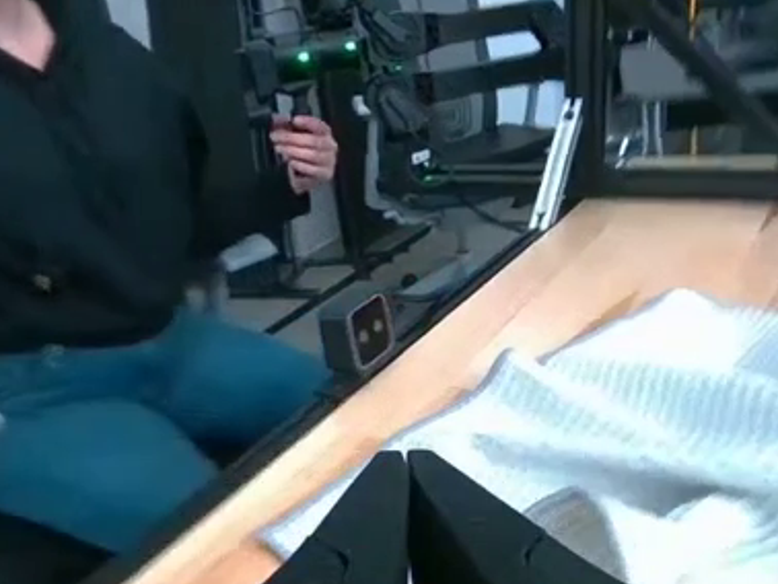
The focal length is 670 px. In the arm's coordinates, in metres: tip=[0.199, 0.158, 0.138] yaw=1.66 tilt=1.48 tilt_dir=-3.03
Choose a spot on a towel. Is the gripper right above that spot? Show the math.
Towel: at (764, 490)
Going straight down, the gripper lands: below the image
Gap right in the image ≈ 0.156 m
Gap up in the image ≈ 0.152 m
Image right, in the arm's axes = (cos(yaw), sin(yaw)) = (cos(1.66), sin(1.66)) = (-0.089, 0.996)
Image up, in the arm's axes = (-sin(yaw), cos(yaw)) = (-0.996, -0.089)
Move = gap right × image right + gap up × image up = 0.156 × (-0.089, 0.996) + 0.152 × (-0.996, -0.089) = (-0.165, 0.142) m
New position = tip + move = (0.199, 0.158) + (-0.165, 0.142) = (0.034, 0.300) m
Distance to move = √((-0.165)² + 0.142²) = 0.218 m
Lined up (within 0.02 m)? 0.218 ≥ 0.02, so no
